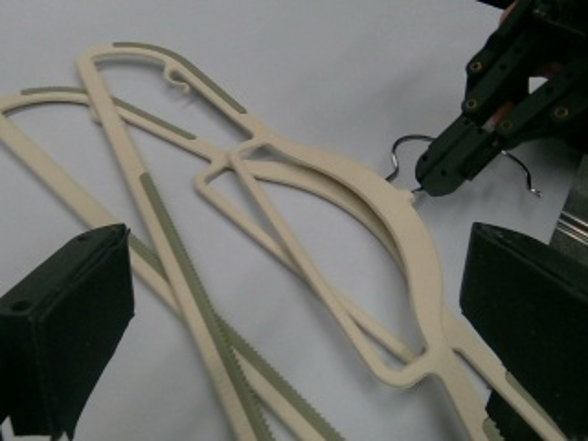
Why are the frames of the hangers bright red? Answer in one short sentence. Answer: The frames of the hangers are not bright red; they are cream or beige.
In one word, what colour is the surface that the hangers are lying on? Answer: White
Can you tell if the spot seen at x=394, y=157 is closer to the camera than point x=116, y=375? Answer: No
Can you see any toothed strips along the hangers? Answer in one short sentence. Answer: Yes, there are toothed strips along parts of the hangers.
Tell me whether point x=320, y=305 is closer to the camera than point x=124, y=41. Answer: Yes
